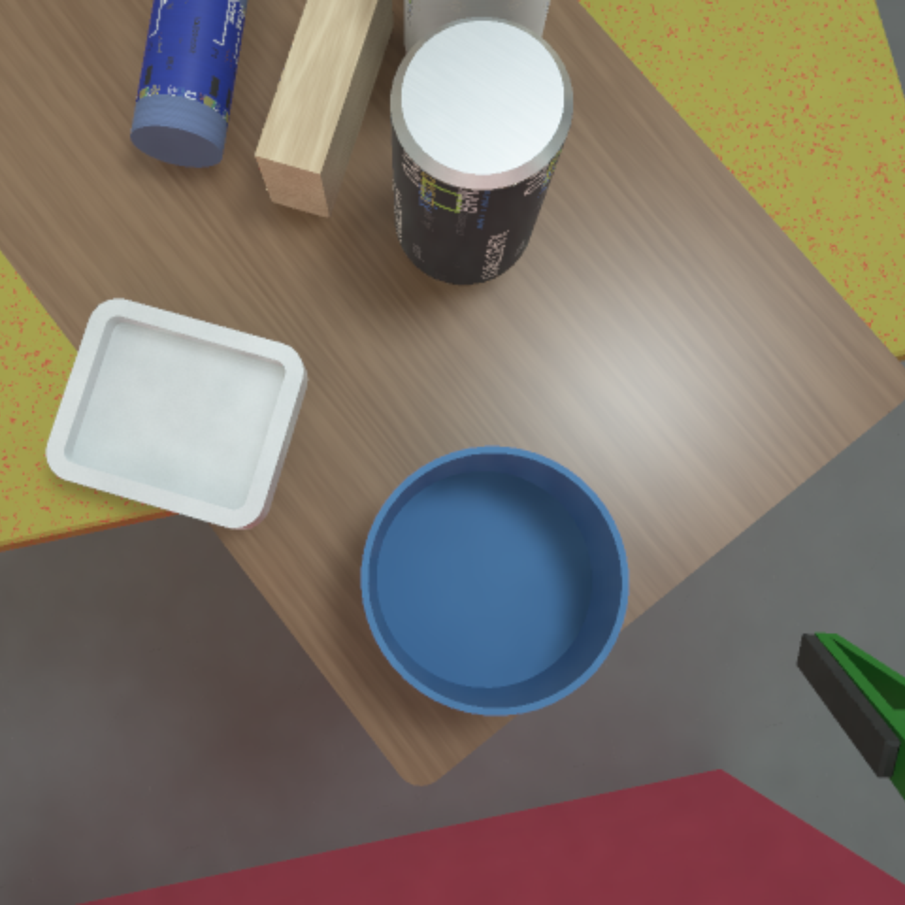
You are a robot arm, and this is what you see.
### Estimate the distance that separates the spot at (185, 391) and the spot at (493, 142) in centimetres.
18.8 cm.

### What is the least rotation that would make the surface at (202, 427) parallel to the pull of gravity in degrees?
90°.

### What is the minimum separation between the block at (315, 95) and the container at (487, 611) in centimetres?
13.4 cm.

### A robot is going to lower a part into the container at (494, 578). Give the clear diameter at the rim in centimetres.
10.0 cm.

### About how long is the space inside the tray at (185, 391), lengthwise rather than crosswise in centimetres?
8.7 cm.

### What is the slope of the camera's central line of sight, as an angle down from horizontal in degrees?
82°.

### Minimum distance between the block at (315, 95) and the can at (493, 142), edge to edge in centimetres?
2.9 cm.

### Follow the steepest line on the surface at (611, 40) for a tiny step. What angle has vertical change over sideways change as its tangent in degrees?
4°.

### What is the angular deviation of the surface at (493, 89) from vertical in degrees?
90°.

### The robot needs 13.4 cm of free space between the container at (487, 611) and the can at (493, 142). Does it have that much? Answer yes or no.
No.

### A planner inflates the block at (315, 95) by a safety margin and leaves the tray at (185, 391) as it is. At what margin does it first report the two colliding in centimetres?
6.9 cm.

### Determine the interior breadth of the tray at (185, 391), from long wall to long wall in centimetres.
7.1 cm.

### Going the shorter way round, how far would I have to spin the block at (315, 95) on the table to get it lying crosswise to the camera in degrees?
73°.

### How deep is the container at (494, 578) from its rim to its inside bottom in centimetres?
5.4 cm.

